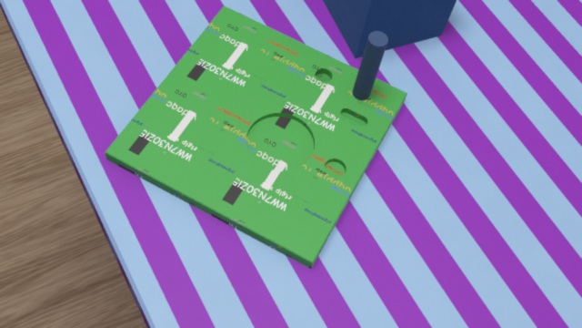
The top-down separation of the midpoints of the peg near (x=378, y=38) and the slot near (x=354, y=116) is 1.8cm.
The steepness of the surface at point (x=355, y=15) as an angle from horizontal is 90°.
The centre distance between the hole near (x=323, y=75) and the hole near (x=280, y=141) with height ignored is 5.5cm.
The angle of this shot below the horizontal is 59°.
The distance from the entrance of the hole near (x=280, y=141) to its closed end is 0.4cm.
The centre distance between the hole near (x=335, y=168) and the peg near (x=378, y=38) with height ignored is 5.5cm.
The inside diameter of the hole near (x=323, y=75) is 1.0cm.
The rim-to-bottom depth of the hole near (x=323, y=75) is 0.5cm.
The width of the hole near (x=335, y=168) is 1.2cm.
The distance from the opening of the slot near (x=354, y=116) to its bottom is 0.4cm.
